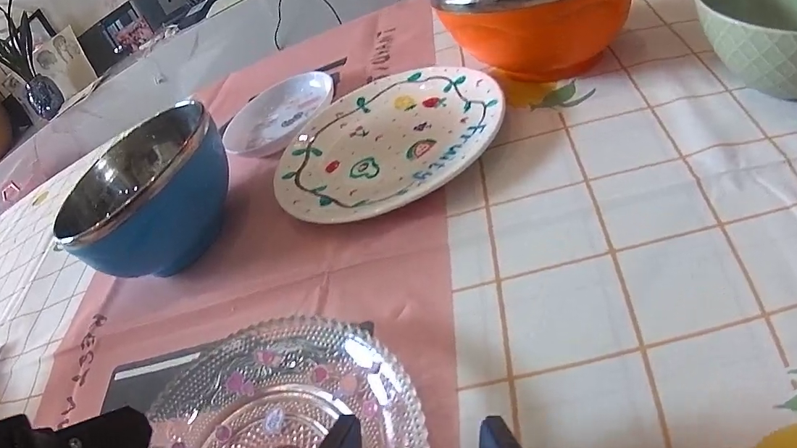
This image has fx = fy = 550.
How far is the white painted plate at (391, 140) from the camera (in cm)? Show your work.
Real span ≈ 13.8 cm
Opposite edges: (276, 199), (500, 88)
Apparent span = √((500 − 276)² + (199 − 88)²) = 250 px
Depth = focal length × real span / apparent span = 550 × 13.8 / 250 = 30.4 cm
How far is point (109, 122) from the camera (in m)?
1.56
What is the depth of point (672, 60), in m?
0.27
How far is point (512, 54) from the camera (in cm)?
26.7
